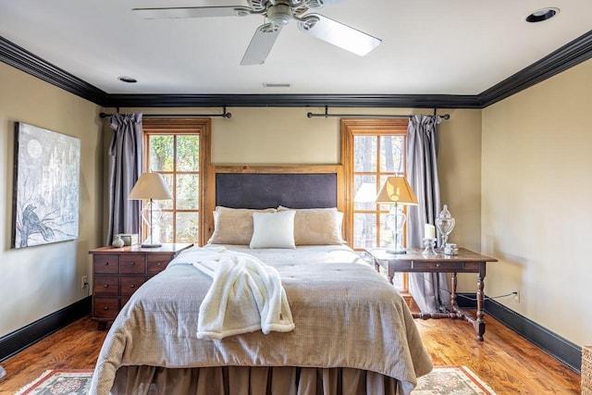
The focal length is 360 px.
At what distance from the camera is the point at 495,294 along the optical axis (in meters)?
3.95

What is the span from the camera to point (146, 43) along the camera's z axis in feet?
9.14

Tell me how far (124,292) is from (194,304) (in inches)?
75.0

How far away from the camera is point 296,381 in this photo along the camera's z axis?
2080mm

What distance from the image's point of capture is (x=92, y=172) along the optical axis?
4.11m

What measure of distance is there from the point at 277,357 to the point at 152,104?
343 centimetres

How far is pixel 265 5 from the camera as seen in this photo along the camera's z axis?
1832mm

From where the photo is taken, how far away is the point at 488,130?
161 inches

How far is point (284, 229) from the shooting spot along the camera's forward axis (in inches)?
141

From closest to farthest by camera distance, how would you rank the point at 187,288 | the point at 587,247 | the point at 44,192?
1. the point at 187,288
2. the point at 587,247
3. the point at 44,192

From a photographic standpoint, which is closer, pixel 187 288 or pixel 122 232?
pixel 187 288

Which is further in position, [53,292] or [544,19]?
[53,292]

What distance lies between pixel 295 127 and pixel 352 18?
195 centimetres

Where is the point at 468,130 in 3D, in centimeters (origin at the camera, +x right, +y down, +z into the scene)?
(203, -78, 425)

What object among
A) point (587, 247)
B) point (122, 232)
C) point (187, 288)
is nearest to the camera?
point (187, 288)

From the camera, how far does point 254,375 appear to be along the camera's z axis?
80.7 inches

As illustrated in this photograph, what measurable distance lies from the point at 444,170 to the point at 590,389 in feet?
8.23

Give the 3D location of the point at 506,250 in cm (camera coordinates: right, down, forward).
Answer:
(219, 55, 375)

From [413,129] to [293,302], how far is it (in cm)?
285

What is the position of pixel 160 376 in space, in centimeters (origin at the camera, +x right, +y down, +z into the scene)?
(-77, 101, 204)

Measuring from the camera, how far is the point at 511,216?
3662mm

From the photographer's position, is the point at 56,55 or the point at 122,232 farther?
the point at 122,232

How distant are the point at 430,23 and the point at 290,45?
1031 millimetres
